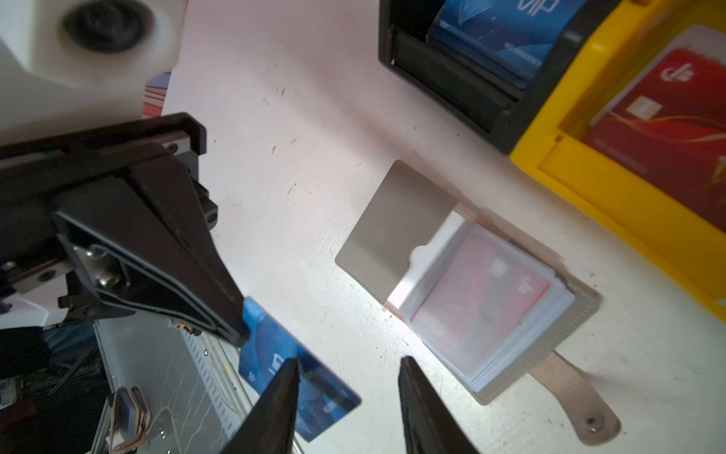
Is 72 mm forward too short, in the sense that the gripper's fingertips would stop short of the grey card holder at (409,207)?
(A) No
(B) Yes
B
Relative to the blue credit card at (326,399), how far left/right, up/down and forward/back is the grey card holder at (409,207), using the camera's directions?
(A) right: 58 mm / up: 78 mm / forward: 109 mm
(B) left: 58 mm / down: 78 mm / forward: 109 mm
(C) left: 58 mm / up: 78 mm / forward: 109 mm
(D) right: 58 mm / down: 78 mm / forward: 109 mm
A
